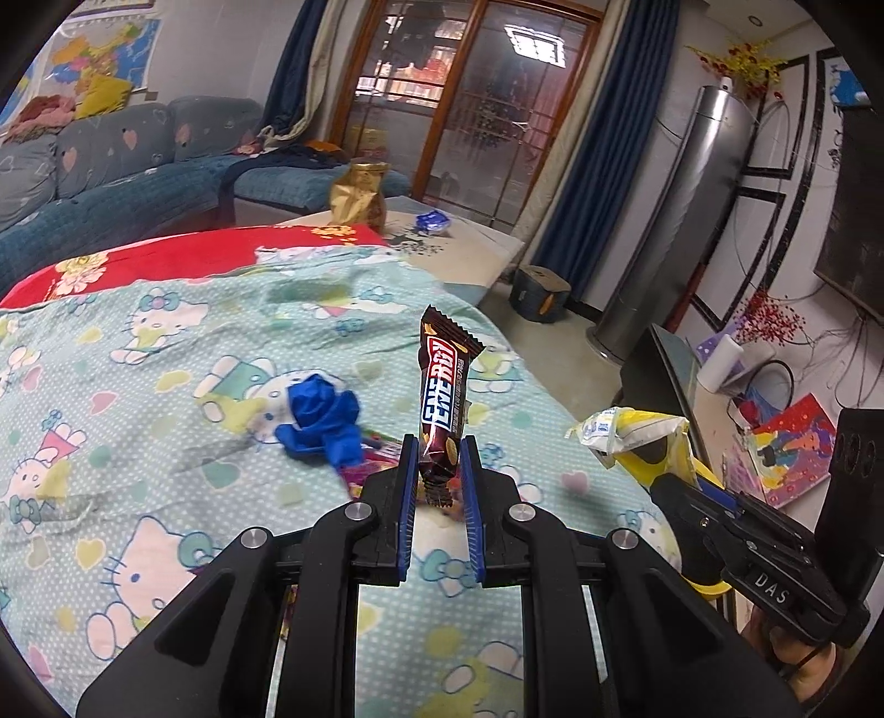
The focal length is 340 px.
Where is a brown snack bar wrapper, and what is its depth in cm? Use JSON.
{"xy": [446, 355], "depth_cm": 13.8}
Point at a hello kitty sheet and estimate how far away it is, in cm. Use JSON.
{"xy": [207, 357], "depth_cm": 24.8}
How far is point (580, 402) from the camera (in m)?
1.390
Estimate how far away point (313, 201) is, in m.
1.411
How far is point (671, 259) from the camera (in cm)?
142.3
